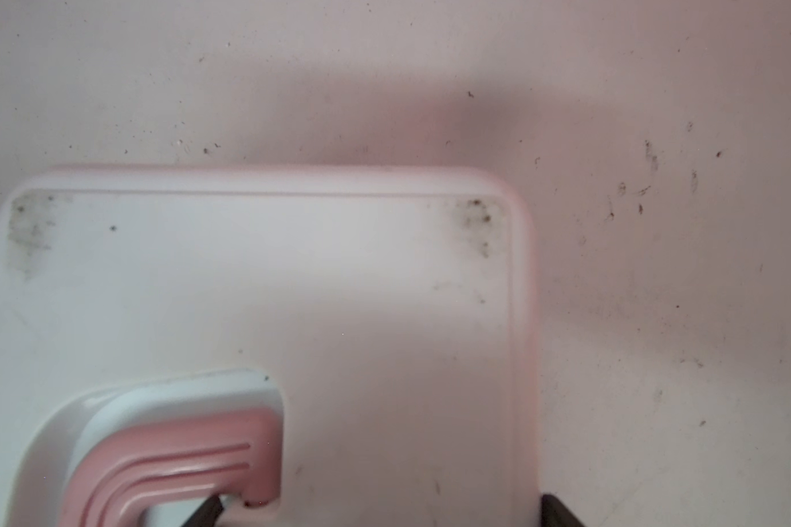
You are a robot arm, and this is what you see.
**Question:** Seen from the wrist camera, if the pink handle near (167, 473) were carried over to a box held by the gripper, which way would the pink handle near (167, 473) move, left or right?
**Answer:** Right.

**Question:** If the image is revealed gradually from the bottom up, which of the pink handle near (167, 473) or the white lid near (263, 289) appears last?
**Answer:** The white lid.

